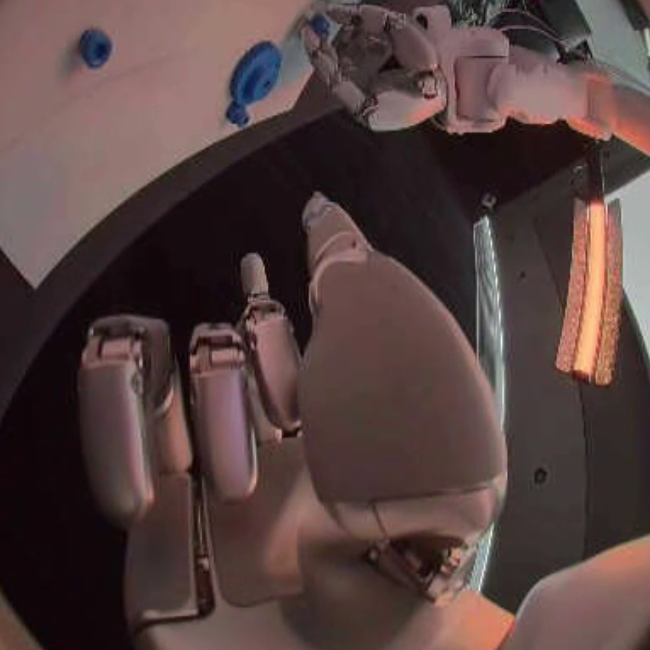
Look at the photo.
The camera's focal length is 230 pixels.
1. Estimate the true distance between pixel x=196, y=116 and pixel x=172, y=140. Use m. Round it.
0.03
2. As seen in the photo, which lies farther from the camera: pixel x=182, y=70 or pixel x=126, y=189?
pixel x=126, y=189
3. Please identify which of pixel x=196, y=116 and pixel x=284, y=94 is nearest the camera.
pixel x=196, y=116
